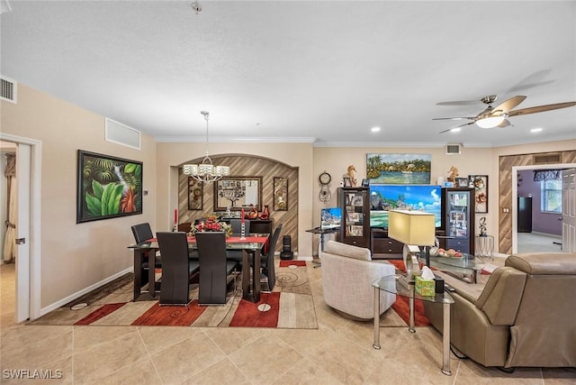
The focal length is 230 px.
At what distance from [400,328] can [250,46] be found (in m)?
3.14

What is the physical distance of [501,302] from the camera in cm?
171

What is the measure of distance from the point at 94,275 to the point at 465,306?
468 cm

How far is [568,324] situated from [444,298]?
34.1 inches

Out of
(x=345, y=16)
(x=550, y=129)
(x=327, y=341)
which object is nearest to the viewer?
(x=345, y=16)

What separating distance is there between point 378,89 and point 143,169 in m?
4.38

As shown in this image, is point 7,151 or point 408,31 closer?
point 408,31

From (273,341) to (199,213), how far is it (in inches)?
148

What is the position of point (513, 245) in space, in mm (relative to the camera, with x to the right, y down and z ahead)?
(5089, 1199, 5086)

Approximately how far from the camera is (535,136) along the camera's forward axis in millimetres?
4598

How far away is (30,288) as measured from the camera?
2605 mm

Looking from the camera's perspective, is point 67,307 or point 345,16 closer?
point 345,16

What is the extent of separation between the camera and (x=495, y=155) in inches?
208

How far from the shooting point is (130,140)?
409cm

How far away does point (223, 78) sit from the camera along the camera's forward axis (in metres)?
2.29

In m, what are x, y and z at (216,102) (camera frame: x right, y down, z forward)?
(-0.92, -1.16, 2.90)

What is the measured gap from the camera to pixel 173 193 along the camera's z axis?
510cm

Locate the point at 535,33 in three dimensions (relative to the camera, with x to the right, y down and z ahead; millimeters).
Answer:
(1799, -1153, 1641)

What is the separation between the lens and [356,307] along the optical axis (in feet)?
8.29

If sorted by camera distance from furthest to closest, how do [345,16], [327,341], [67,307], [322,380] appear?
[67,307] → [327,341] → [322,380] → [345,16]

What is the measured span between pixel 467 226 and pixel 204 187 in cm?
594

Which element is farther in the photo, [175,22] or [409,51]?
[409,51]

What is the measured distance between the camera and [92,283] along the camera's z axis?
3.34 m
